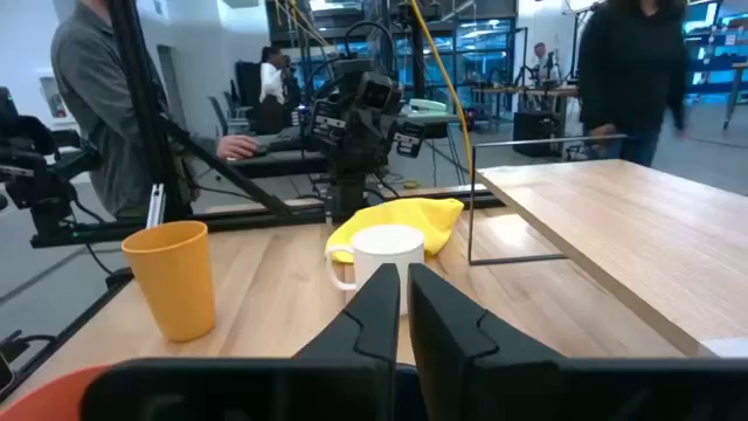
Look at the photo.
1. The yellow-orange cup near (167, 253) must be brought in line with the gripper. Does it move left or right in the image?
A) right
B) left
A
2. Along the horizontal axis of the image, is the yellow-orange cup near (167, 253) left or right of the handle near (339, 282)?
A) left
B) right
A
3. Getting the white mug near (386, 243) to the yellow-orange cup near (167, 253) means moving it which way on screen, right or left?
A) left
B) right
A
